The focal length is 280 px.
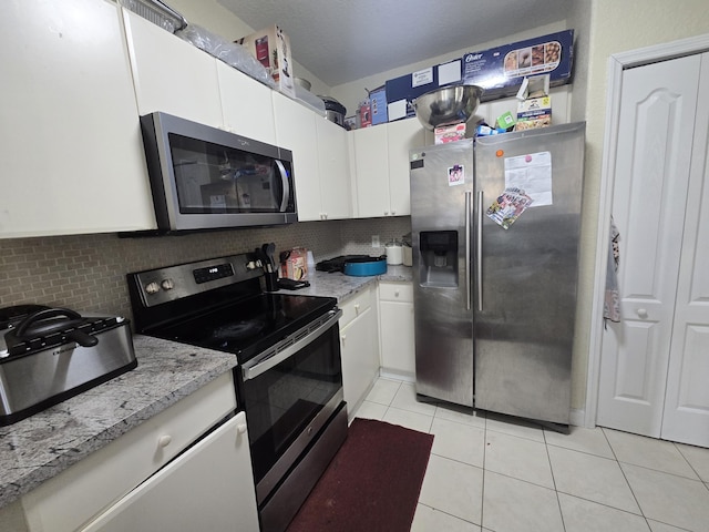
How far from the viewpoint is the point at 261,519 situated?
1048mm

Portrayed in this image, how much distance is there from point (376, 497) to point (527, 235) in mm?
1506

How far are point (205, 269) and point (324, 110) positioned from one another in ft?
4.57

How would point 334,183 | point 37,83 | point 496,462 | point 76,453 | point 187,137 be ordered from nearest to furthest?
point 76,453 < point 37,83 < point 187,137 < point 496,462 < point 334,183

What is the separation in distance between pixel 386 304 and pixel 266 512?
137 cm

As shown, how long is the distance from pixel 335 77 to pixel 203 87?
69.9 inches

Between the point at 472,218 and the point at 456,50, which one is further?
the point at 456,50

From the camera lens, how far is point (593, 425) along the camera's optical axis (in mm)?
1680

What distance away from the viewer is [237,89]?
132 centimetres

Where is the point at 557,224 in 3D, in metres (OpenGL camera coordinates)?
(1.04, 0.21, -1.45)

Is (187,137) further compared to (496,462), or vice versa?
(496,462)

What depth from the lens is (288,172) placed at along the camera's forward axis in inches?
59.0

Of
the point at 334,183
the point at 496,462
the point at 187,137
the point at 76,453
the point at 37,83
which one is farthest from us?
the point at 334,183

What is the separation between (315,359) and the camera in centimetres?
139

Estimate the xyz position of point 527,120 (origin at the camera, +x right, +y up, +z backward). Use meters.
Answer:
(0.96, 0.81, -1.57)

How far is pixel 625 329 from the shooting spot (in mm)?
1550

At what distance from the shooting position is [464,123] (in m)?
1.70

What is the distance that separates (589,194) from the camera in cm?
150

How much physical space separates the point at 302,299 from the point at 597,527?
1594 millimetres

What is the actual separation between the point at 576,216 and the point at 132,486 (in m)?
1.96

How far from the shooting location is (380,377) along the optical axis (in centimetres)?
232

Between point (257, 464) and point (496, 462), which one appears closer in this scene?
point (257, 464)

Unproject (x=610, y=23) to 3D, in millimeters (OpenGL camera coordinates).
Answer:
(1237, 1167, -1363)
